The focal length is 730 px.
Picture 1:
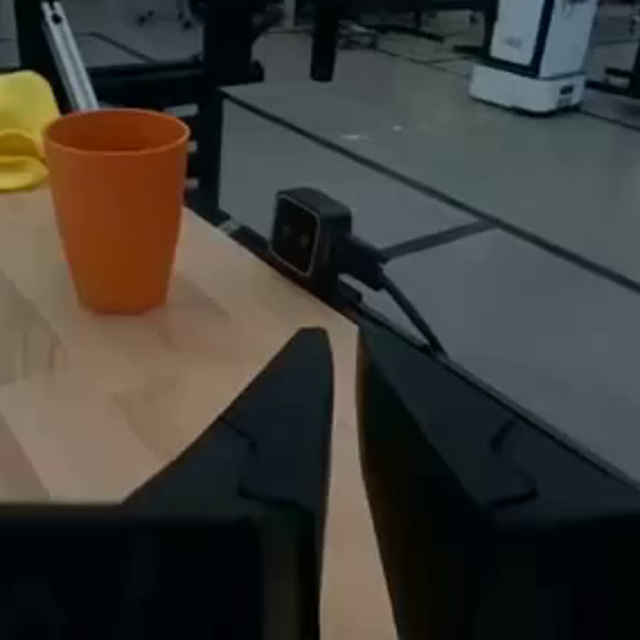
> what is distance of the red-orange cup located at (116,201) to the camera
38.6 cm
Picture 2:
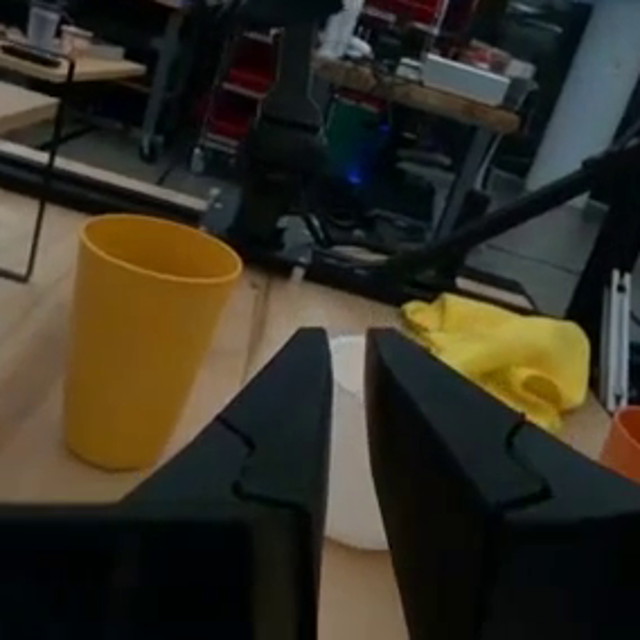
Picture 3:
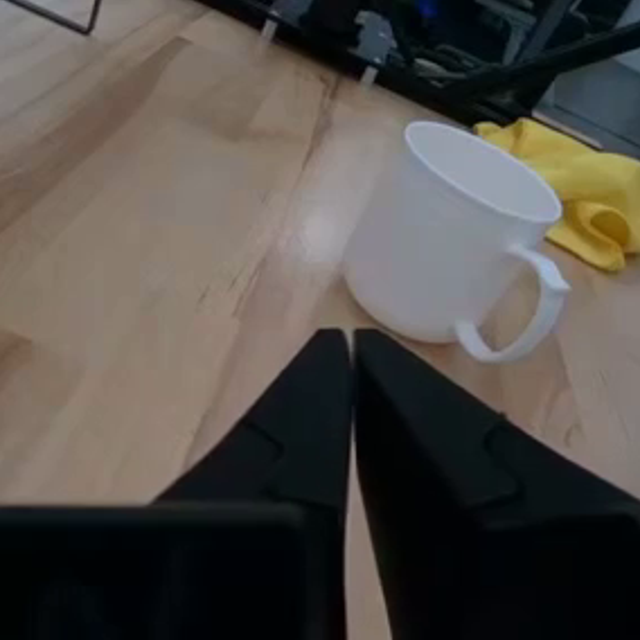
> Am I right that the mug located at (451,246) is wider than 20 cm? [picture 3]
No
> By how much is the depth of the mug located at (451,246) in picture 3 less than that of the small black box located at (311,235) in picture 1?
11.0 cm
